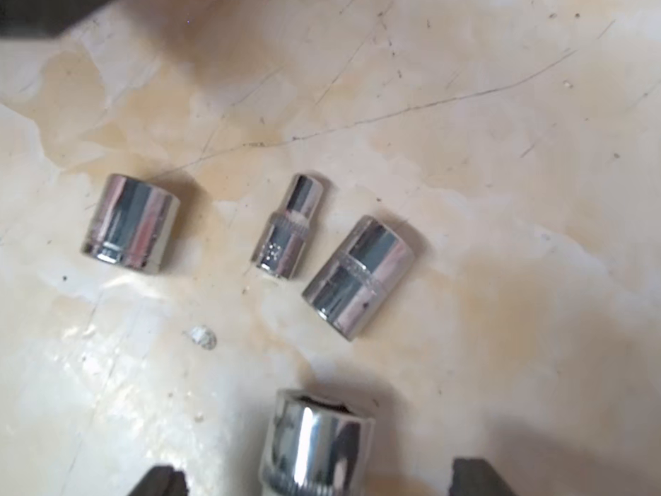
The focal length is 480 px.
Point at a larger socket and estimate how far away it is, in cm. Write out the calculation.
Pixel: (313, 480)
Opposite edges: (259, 471), (356, 495)
Size in pixels = √((356 − 259)² + (495 − 471)²) = 100 px
True size ≈ 2.2 cm
Distance = focal length × true size / size in pixels = 480 × 2.2 / 100 = 10.6 cm
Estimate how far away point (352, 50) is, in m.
0.143
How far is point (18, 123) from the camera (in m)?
0.147
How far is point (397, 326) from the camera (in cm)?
12.5
